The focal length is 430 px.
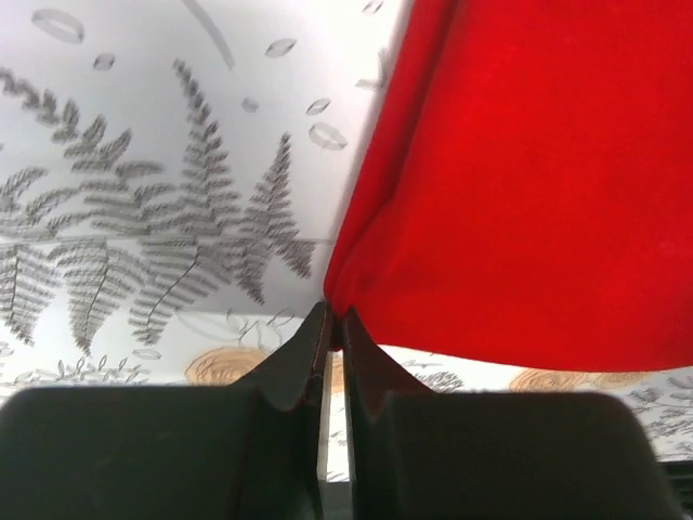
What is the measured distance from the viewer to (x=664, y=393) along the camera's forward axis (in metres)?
0.230

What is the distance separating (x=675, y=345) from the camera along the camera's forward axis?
0.592 feet

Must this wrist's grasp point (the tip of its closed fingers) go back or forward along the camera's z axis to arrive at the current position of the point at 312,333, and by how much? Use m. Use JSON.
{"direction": "back", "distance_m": 0.034}

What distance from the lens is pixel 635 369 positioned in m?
0.192

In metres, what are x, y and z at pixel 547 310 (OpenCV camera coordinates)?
(0.078, 0.017, 0.156)

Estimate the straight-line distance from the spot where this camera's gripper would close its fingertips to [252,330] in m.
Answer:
0.030

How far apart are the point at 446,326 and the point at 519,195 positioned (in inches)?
2.28

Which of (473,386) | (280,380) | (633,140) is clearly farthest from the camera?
(473,386)

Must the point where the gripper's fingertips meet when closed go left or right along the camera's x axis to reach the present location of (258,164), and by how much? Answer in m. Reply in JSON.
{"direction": "left", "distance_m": 0.019}

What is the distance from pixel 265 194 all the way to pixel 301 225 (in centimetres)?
1.5

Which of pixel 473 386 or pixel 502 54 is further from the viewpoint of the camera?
pixel 473 386

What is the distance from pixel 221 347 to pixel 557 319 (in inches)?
5.00

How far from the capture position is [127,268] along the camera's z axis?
0.127 metres

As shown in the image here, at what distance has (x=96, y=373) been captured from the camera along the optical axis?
159mm

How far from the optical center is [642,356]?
0.185 m

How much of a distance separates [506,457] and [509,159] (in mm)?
97

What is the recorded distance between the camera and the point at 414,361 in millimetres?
178

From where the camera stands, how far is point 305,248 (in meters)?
0.130

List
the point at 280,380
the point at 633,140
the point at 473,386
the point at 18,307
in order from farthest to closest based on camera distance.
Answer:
the point at 473,386 → the point at 18,307 → the point at 633,140 → the point at 280,380

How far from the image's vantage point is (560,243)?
0.133 m

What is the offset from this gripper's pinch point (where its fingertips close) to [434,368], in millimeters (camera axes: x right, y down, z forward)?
(43, 27, 34)

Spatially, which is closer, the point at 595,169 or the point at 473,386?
the point at 595,169

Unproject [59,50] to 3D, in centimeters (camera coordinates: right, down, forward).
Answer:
(-5.7, -4.4, 8.6)

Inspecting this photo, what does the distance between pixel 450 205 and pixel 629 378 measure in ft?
0.543

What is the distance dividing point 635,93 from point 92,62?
12.5cm

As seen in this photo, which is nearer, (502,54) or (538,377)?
(502,54)

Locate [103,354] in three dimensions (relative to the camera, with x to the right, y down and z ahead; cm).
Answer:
(-8.5, 3.3, 15.2)
